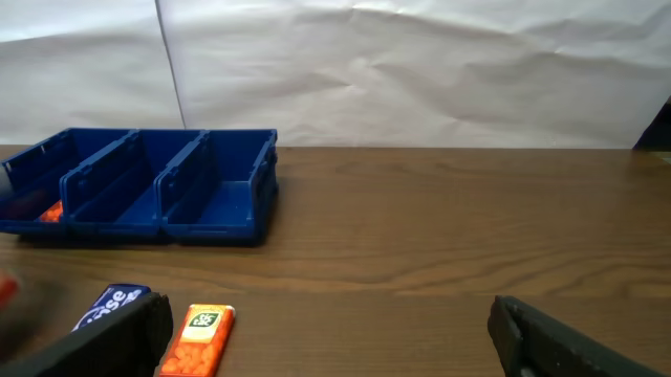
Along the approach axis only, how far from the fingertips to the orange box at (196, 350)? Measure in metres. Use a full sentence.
Counting only the direction the gripper points, the orange box at (196, 350) is ahead of the jaw tips by 0.094 metres.
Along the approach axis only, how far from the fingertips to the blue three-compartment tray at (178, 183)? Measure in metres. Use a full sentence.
Counting only the direction the gripper points, the blue three-compartment tray at (178, 183) is ahead of the jaw tips by 0.259 metres.
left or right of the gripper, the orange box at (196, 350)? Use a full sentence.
The orange box at (196, 350) lies to the gripper's left.
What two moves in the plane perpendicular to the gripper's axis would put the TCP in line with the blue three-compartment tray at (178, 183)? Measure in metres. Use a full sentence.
To center the blue three-compartment tray at (178, 183) on the tool axis, the gripper moves 0.175 metres left and 0.097 metres down.
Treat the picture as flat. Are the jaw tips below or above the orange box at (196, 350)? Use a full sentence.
The jaw tips appear above the orange box at (196, 350) in the picture.
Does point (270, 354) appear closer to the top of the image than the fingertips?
No.
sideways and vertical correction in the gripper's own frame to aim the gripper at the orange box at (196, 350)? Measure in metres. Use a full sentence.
The sideways and vertical offset from the gripper's axis to the orange box at (196, 350) is 0.105 metres left and 0.153 metres down.
